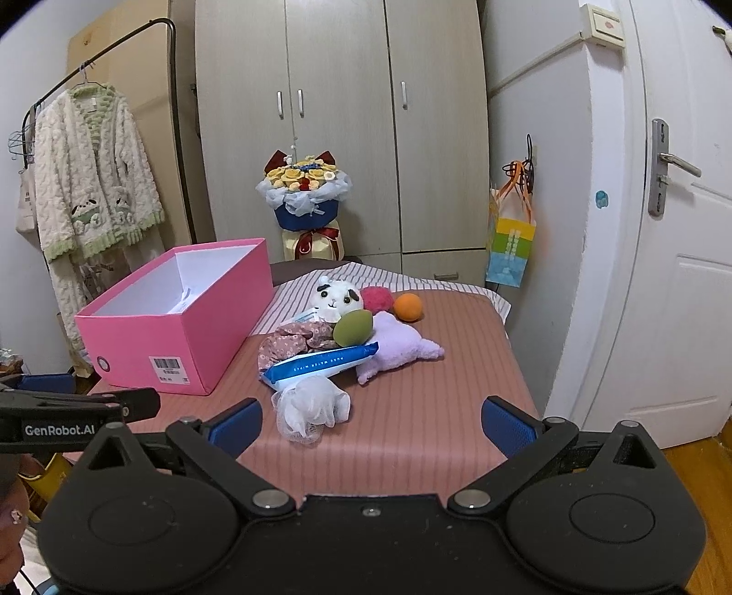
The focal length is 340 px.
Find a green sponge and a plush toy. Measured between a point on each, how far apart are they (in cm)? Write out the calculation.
Green sponge: at (354, 327), depth: about 38.8 cm
Plush toy: at (400, 342), depth: about 39.1 cm
Gap across the image: about 5.5 cm
Depth gap = 39.1 - 38.8 = 0.3 cm
Total distance = sqrt(gap across the image^2 + depth gap^2) = sqrt(5.5^2 + 0.3^2) = 5.5 cm
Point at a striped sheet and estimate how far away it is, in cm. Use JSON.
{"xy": [291, 298], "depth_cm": 58.4}
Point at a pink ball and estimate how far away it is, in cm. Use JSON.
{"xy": [377, 298], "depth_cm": 48.5}
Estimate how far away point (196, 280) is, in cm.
59.3
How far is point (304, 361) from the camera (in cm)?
33.4
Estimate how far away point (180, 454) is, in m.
0.071
